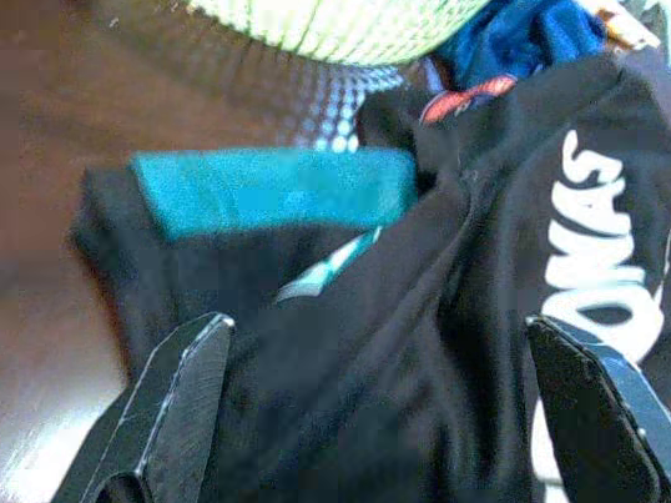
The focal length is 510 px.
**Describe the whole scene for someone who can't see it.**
Two dark gripper fingers reach in from the bottom of the view over a rumpled black cloth with bold white lettering and a teal band near it. The cloth lies on a shiny brown surface. Behind it are a pale green, mesh-like object and some bright blue fabric.

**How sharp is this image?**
Blurry and grainy

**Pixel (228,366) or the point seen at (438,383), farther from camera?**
the point seen at (438,383)

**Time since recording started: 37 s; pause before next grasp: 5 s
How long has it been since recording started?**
It has been 37 seconds since recording started.

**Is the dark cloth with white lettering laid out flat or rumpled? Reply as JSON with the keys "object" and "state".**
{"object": "dark cloth with white lettering", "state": "rumpled"}

